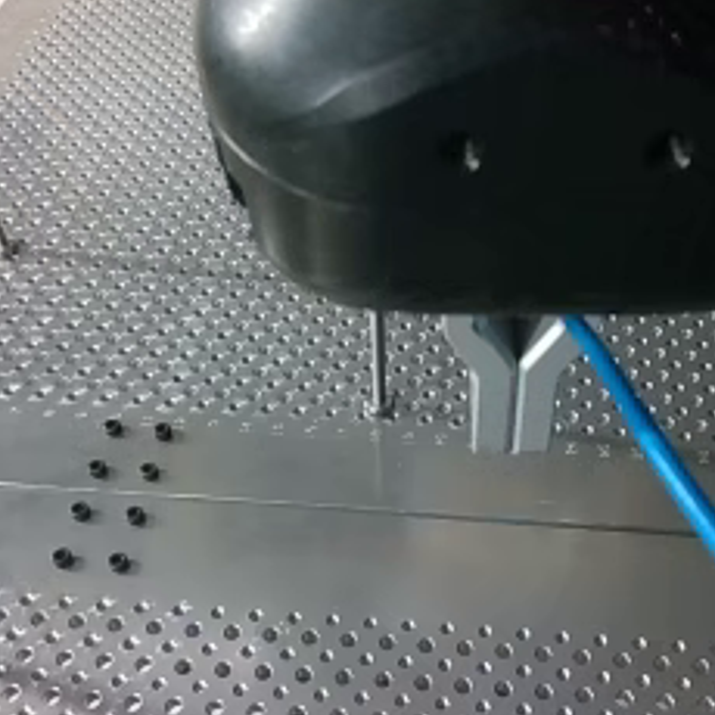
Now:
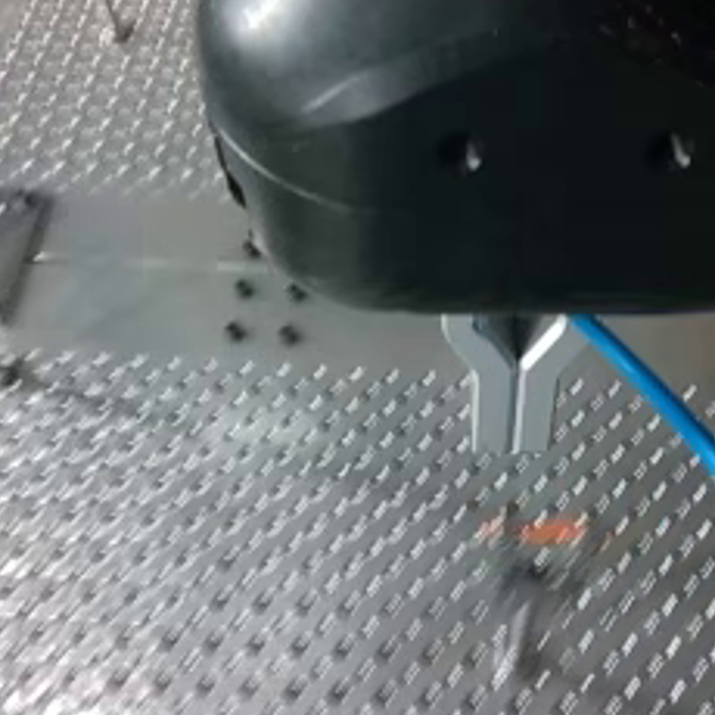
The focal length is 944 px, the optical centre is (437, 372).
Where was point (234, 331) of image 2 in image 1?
[65, 556]
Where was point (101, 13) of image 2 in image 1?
out of view
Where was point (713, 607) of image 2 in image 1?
out of view
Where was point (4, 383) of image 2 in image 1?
out of view
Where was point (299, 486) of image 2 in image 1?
out of view
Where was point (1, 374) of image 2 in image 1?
out of view
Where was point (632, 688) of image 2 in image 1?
out of view
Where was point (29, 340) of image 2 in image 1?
out of view
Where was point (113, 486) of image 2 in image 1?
out of view
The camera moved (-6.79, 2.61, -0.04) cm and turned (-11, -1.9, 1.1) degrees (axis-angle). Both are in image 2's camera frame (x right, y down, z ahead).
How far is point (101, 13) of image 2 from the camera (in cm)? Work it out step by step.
Same point in image 1: out of view, so can't triangulate
Depth: about 67.4 cm
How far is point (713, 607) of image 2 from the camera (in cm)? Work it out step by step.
Same point in image 1: out of view, so can't triangulate
Depth: about 44.4 cm
